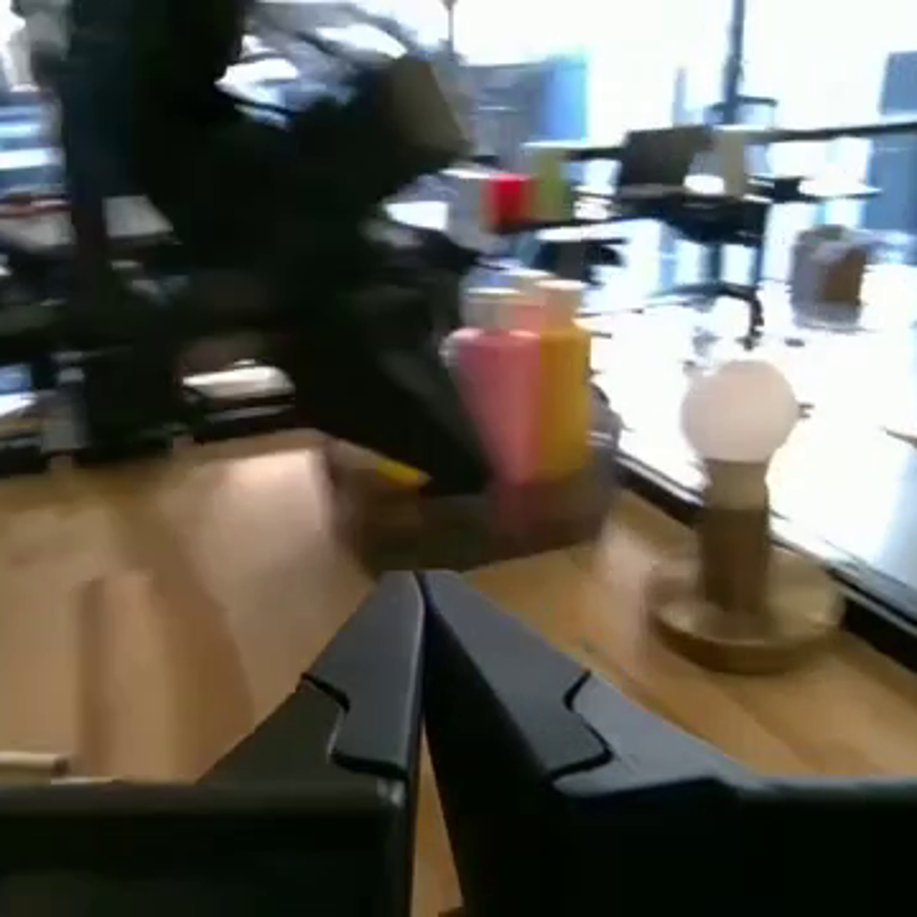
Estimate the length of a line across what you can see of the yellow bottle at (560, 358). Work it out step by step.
Actual size ≈ 12.7 cm
Endpoints: (557, 280), (565, 474)
Size in pixels = √((565 − 557)² + (474 − 280)²) = 194 px
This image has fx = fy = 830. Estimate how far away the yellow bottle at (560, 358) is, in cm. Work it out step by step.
Depth = focal length × actual size ÷ size in pixels = 830 × 12.7 ÷ 194 = 54.3 cm
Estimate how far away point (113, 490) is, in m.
0.69
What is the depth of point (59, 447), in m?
0.74
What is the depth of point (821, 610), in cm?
42.6
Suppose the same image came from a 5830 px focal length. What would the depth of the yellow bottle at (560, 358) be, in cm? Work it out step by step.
Depth = focal length × actual size ÷ size in pixels = 5830 × 12.7 ÷ 194 = 381.7 cm
